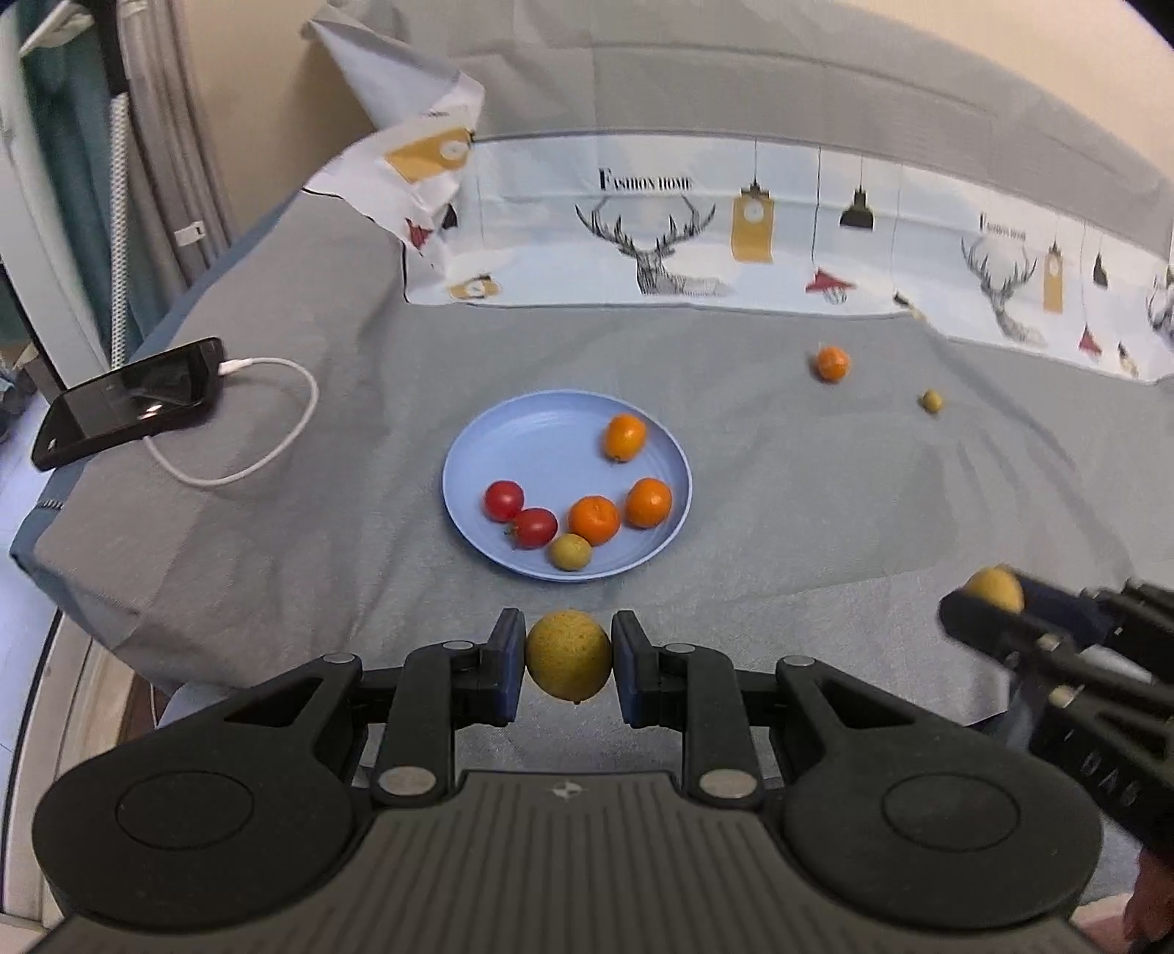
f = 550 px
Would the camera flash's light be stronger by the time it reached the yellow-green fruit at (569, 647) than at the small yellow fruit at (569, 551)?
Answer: yes
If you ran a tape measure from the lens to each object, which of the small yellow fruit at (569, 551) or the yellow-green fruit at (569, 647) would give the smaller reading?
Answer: the yellow-green fruit
